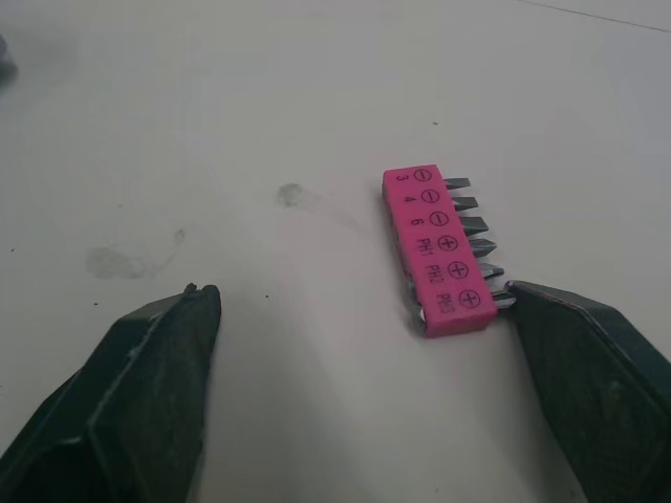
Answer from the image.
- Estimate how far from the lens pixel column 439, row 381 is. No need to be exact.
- Roughly 4 inches.
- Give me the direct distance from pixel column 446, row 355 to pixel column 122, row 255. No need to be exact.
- Just about 4 inches.
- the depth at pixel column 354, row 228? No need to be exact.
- Estimated at 5 inches.
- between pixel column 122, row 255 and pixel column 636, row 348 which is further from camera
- My answer is pixel column 122, row 255.
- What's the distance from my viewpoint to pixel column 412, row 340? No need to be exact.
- 4 inches.
